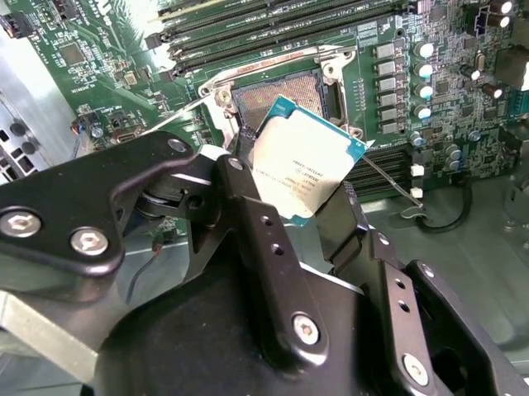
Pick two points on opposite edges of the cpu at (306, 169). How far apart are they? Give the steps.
Physical span: about 4.3 cm
Edge pixels: (256, 139), (336, 187)
Span in the image = sqrt((336 - 256)^2 + (187 - 139)^2) = 93 px
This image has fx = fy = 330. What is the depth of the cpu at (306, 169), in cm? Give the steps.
Distance from the camera = focal length * physical span / span in the image = 330 * 4.3 / 93 = 15.3 cm
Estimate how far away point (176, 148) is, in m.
0.104
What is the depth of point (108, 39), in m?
0.200
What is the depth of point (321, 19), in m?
0.190
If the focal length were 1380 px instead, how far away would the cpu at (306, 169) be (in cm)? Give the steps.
Distance from the camera = focal length * physical span / span in the image = 1380 * 4.3 / 93 = 63.8 cm
